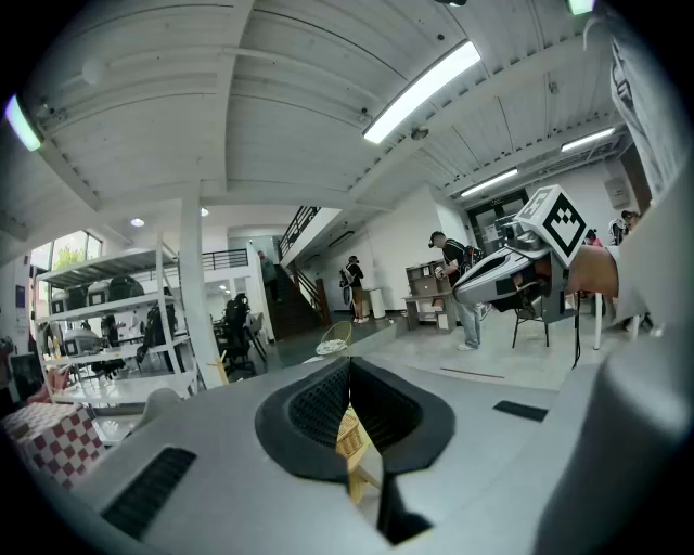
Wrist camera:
Question: For this photo, is pixel (420, 365) or pixel (209, 252) closer to the camera?
Answer: Pixel (420, 365)

Question: Which has more distance from the camera: pixel (210, 292) or pixel (472, 230)?
Answer: Pixel (210, 292)

Question: What is the depth value of pixel (211, 295)? Measure in feet. No need to be exact. Write numbers in words.
Answer: Eighteen feet

Question: At what distance from the camera does pixel (449, 350) appear? Measure in feet. No need to be exact. Write numbers in words.
Answer: Seven feet

